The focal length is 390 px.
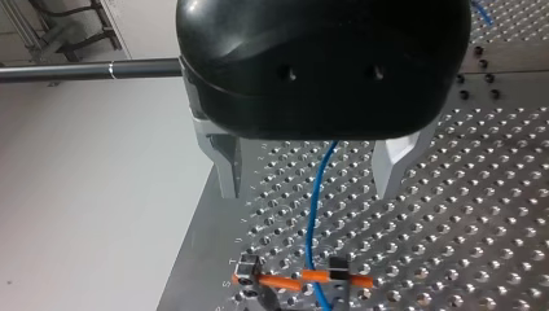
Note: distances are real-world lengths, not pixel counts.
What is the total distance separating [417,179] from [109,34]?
2129 mm

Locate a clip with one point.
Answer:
[337, 267]

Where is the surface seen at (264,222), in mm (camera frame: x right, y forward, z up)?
(-11, 345, -51)

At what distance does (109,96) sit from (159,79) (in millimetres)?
250

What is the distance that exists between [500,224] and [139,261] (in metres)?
1.102

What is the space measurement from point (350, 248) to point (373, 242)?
0.019m

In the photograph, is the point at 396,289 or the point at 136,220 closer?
the point at 396,289

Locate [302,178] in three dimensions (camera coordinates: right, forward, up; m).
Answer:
(0.023, 0.374, -0.013)

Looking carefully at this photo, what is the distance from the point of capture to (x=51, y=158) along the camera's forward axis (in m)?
1.621

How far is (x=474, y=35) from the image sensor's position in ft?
1.669

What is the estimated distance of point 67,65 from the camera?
0.673 m

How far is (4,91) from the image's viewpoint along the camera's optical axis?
82.31 inches

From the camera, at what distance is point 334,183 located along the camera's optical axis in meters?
0.363

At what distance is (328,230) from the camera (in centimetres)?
32.7

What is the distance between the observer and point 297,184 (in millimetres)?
370

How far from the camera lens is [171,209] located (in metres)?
1.329

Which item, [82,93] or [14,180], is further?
[82,93]

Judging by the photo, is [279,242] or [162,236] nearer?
[279,242]
